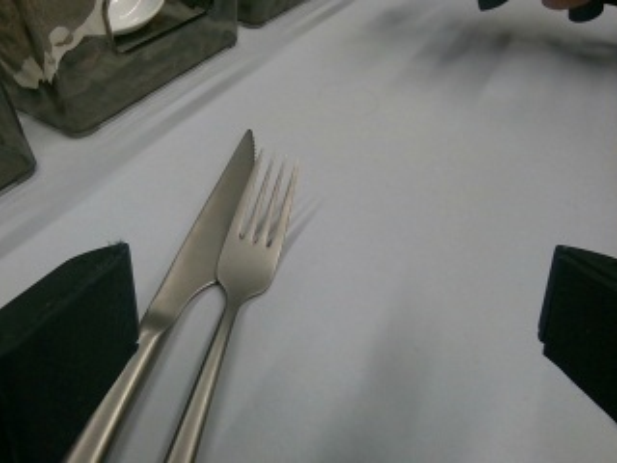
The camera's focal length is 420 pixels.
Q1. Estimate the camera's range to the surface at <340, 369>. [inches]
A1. 5.9

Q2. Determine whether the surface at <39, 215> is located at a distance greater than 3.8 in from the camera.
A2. yes

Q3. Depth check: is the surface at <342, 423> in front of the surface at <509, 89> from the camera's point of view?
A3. yes

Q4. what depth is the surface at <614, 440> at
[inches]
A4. 5.7

